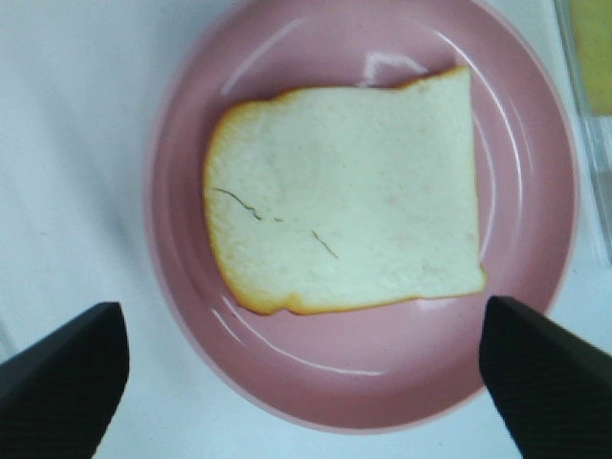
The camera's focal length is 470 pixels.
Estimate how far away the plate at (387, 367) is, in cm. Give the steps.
Real size ≈ 20.6 cm
Edge pixels: (147, 216), (576, 216)
Size in the image = 576 - 147 = 429 px
Distance from the camera = focal length × real size / size in the image = 470 × 20.6 / 429 = 22.6 cm
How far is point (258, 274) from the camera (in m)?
0.21
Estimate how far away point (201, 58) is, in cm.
19.4
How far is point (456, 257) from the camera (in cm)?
23.1
